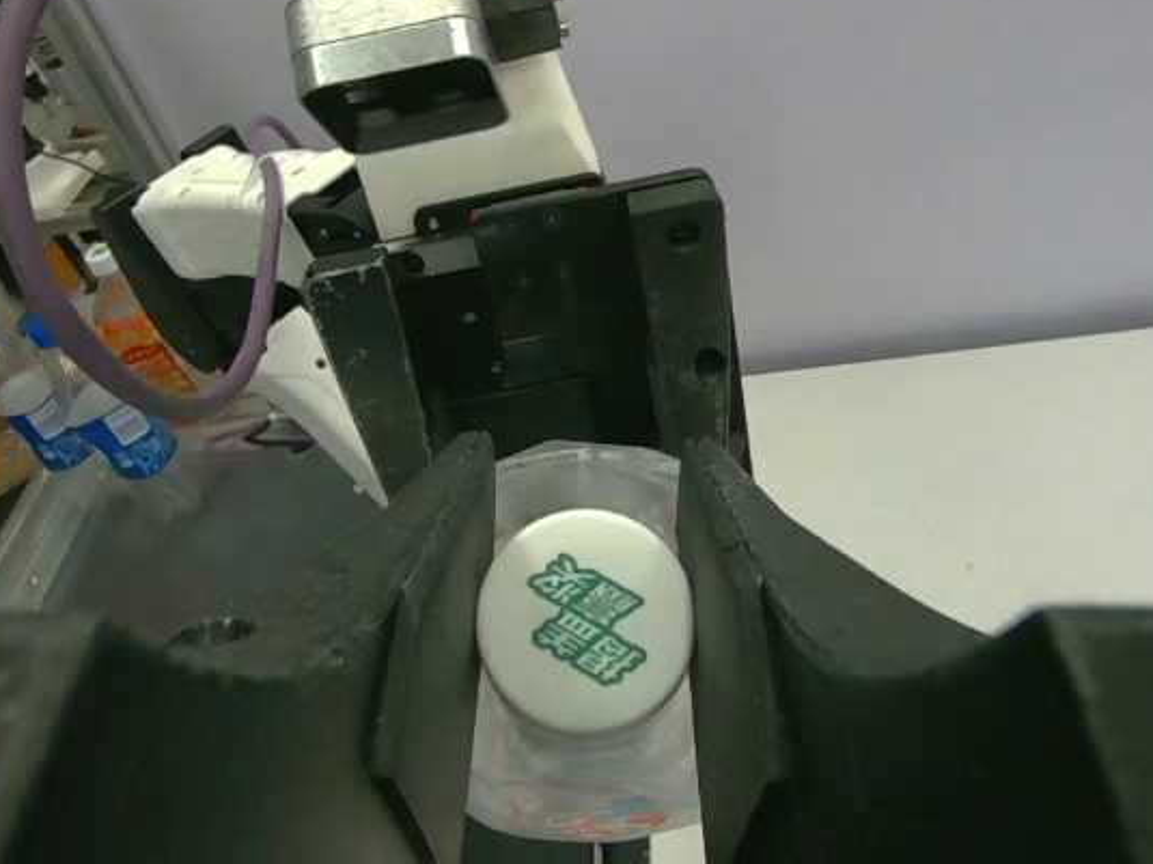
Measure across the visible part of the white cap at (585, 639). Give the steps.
Physical size ≈ 2.8 cm
Endpoints: (585, 509), (585, 733)
Size in pixels = 733 - 509 = 224 px
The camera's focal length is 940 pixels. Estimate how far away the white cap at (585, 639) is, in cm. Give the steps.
Depth = focal length · physical size / size in pixels = 940 · 2.8 / 224 = 11.8 cm
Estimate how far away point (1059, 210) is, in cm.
75.9
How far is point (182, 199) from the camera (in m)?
0.528
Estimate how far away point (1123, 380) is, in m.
0.787
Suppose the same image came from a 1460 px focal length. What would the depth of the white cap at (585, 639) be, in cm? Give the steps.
Depth = focal length · physical size / size in pixels = 1460 · 2.8 / 224 = 18.2 cm
